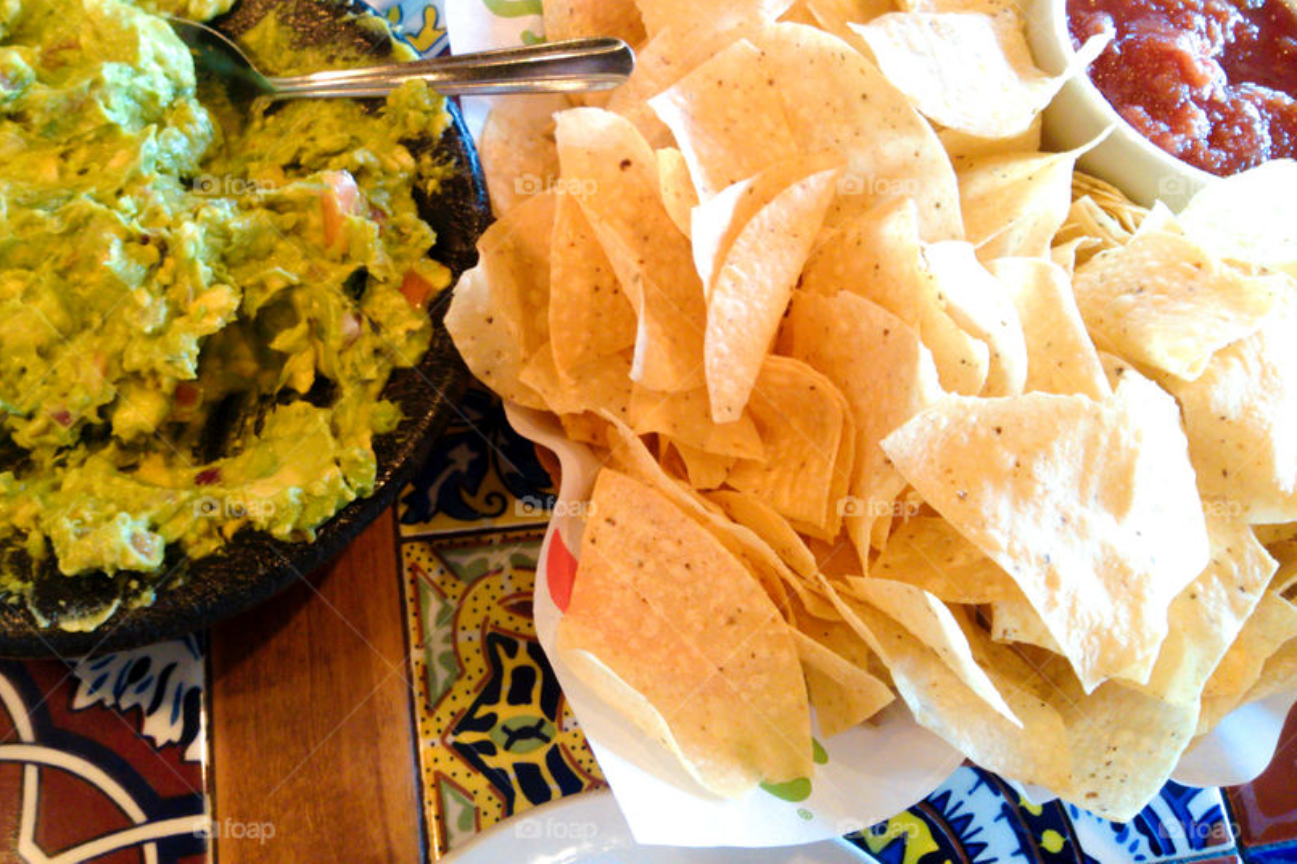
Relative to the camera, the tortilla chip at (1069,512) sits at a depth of 0.336 meters.
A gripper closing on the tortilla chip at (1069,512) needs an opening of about 0.072 meters.
